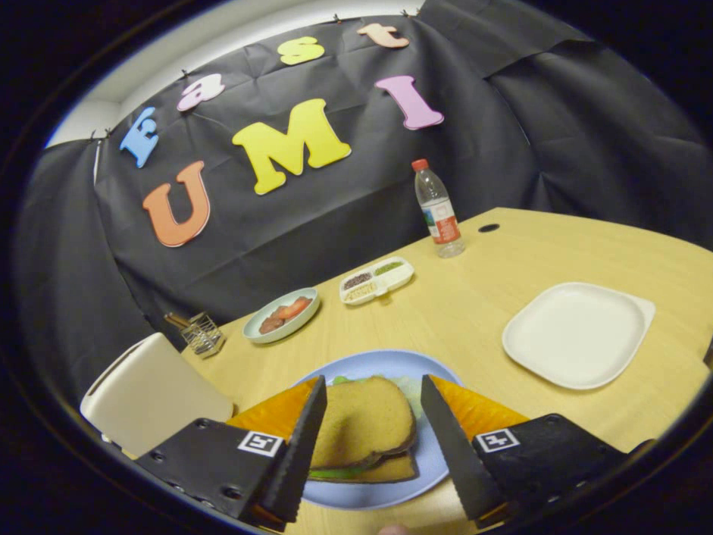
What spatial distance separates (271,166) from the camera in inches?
28.92

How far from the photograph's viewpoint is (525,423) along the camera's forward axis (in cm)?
5.9

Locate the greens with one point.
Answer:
[335, 472]

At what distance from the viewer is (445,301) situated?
13.87 inches

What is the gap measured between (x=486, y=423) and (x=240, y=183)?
90.3cm

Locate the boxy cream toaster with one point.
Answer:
[149, 398]

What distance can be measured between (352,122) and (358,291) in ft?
2.25

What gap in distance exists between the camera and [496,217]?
0.61 metres

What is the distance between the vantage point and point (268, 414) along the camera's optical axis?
93 mm

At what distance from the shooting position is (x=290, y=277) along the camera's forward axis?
0.81 m

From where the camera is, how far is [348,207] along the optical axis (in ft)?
2.57

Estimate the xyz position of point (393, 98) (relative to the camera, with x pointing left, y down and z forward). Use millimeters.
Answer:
(-117, -726, 691)

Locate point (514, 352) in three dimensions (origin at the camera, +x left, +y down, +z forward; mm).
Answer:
(-145, 92, 179)

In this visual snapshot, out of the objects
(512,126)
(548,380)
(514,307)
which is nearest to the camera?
(548,380)

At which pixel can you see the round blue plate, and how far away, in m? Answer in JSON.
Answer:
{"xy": [373, 364], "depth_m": 0.254}

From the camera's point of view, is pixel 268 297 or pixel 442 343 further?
pixel 268 297

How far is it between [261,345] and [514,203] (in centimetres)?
102.7

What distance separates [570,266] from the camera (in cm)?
26.3

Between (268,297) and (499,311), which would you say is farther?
(268,297)

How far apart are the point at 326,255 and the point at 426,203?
438 millimetres
